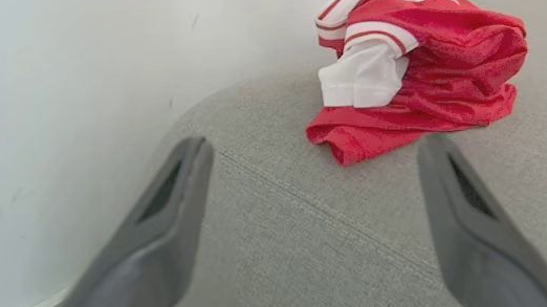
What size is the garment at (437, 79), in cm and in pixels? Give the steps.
Actual size ≈ 15.1 cm
Edge pixels: (318, 78), (507, 80)
Size in pixels = √((507 - 318)² + (80 - 78)²) = 189 px
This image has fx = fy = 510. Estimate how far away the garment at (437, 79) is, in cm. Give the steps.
Depth = focal length · actual size / size in pixels = 510 · 15.1 / 189 = 40.7 cm
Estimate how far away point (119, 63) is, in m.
0.52
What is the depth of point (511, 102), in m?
0.45
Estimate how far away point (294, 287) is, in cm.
34.6
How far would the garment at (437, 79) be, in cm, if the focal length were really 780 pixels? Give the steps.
Depth = focal length · actual size / size in pixels = 780 · 15.1 / 189 = 62.3 cm
